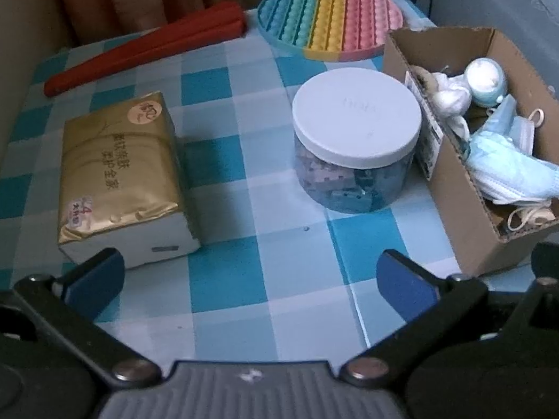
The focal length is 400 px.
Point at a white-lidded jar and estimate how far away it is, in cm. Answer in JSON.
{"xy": [357, 121], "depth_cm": 27.1}
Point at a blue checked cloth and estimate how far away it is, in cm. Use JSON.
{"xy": [280, 283], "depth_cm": 27.1}
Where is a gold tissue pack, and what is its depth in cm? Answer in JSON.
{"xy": [120, 179], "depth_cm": 27.1}
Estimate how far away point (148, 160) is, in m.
0.280
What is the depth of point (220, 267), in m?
0.284
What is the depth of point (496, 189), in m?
0.239
